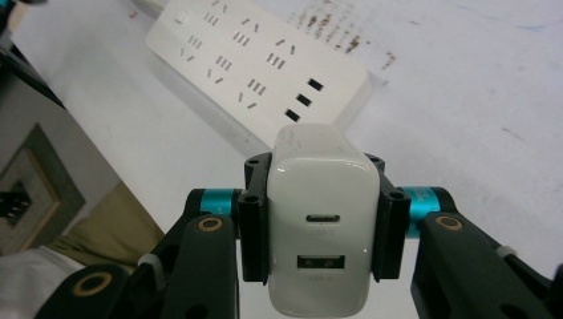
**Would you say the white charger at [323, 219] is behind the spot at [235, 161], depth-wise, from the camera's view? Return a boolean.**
false

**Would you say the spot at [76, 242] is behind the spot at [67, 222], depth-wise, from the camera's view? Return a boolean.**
false

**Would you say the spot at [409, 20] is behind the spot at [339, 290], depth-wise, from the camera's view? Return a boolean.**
true

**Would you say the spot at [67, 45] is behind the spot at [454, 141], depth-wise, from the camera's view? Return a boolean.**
true

